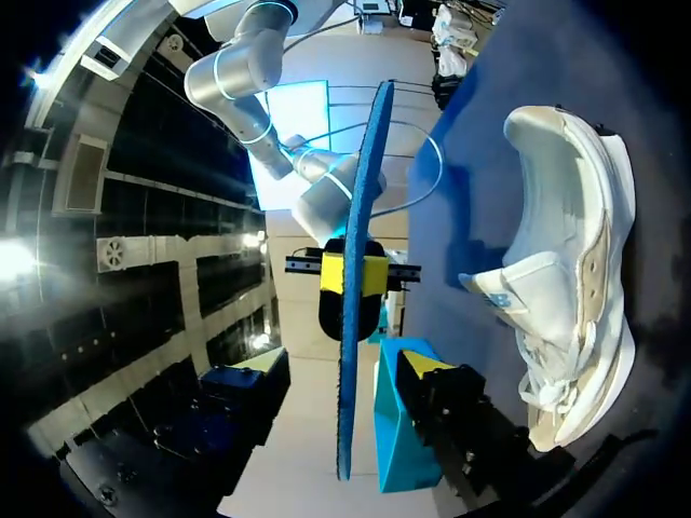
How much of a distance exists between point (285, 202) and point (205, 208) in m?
3.429

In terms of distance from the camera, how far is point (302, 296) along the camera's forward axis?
2.538 metres

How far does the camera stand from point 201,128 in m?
3.576

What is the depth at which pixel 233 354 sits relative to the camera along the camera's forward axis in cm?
515.8

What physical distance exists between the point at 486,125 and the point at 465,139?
0.295 ft

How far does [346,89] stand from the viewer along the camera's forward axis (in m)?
1.872

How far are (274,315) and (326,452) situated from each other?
5.603m

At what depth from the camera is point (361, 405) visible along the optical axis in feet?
7.130

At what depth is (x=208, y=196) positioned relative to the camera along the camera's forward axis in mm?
4208

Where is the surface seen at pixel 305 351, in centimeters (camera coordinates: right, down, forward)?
(-49.3, 111.0, 274.1)

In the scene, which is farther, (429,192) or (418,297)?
(418,297)

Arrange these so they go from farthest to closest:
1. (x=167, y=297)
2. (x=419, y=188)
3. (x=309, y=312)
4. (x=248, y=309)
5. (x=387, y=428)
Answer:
(x=248, y=309)
(x=167, y=297)
(x=309, y=312)
(x=419, y=188)
(x=387, y=428)

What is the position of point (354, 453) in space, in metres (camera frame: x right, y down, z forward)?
(0.102, 1.753, 1.572)

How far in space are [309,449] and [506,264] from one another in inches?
90.95

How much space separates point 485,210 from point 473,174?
0.085 meters

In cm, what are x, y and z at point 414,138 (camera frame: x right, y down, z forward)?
(69.5, -124.2, 193.6)

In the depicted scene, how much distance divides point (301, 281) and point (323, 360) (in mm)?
1109

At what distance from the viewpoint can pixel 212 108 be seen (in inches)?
12.78

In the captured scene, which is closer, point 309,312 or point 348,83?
point 348,83

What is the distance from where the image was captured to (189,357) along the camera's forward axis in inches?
143.47

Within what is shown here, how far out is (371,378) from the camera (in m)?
2.486

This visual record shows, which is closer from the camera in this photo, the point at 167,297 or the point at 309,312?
the point at 309,312

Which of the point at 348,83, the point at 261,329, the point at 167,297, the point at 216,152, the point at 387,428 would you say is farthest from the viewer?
the point at 261,329
